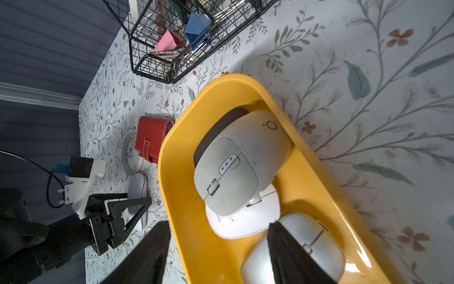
Operator: Is the white mouse at (249, 221) right of the gripper or left of it? Tell me briefly.
Robot: Right for the white mouse at (249, 221).
Operator: Still short of the white mouse at (249, 221) after the jaws advance 3 cm straight ahead? Return a boolean.
Robot: true
